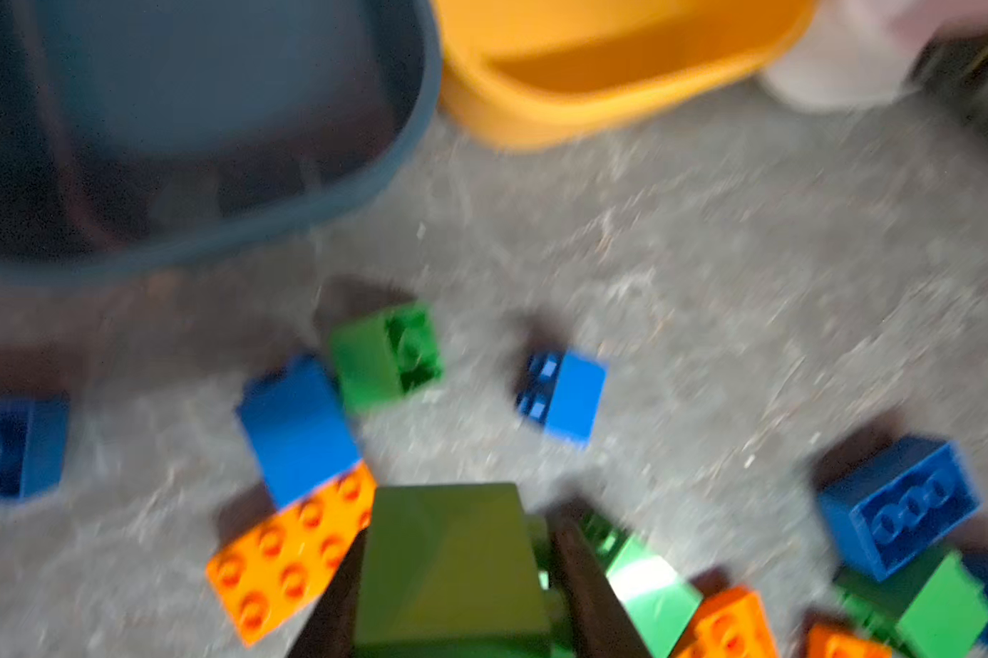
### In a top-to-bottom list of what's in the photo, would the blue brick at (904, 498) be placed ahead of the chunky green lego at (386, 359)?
no

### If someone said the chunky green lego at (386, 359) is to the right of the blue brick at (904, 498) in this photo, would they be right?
no

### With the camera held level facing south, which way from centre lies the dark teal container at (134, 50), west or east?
east

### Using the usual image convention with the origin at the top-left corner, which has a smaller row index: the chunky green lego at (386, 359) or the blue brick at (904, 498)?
the chunky green lego

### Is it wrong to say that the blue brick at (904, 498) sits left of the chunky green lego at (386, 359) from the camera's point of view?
yes

